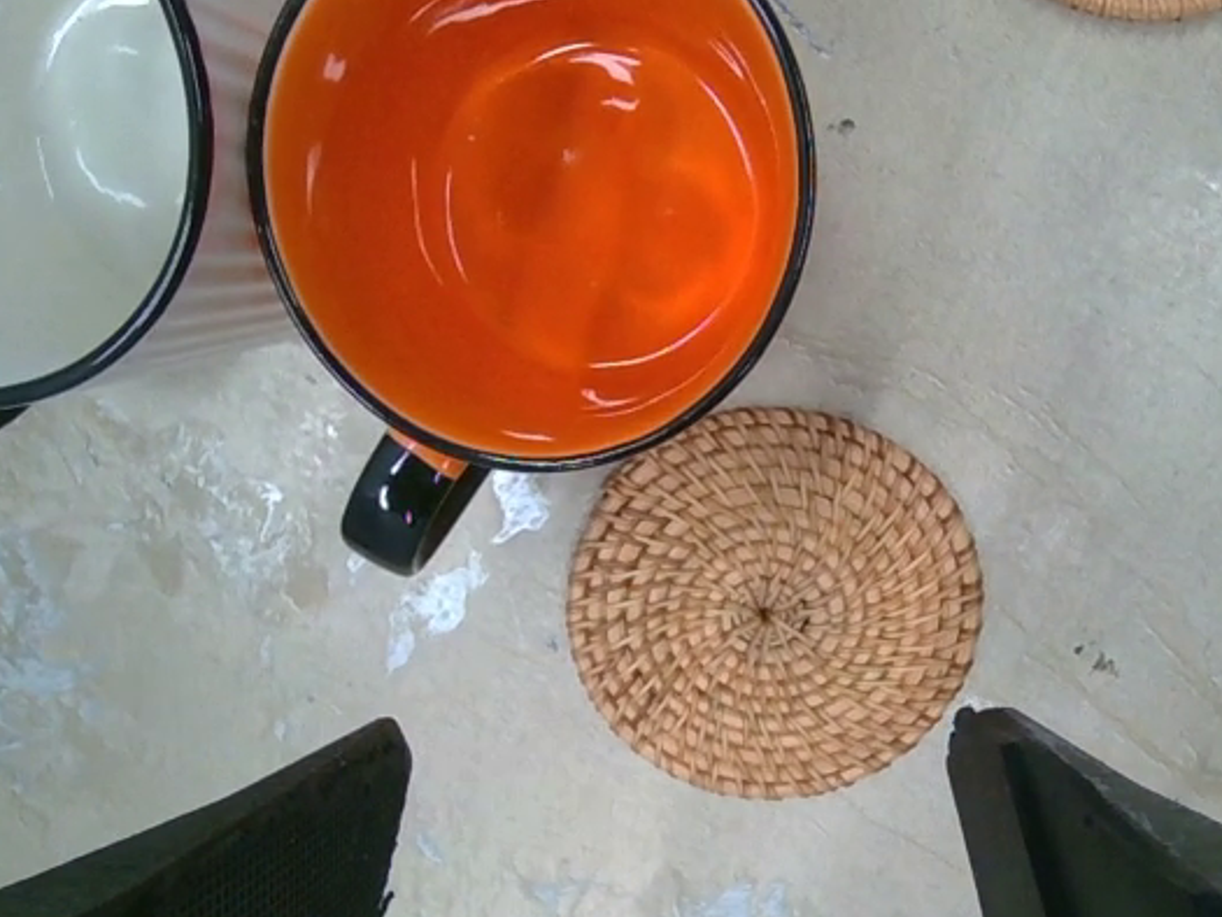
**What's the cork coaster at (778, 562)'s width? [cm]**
10.6

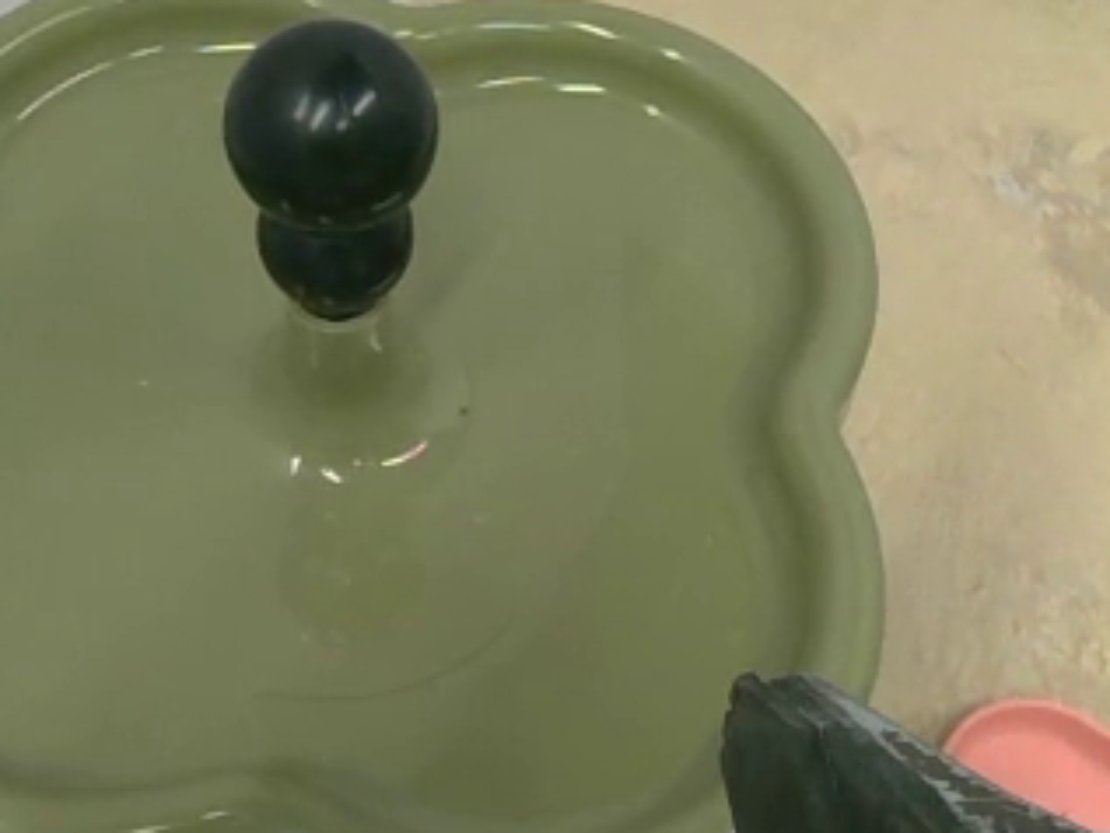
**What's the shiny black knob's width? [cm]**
2.5

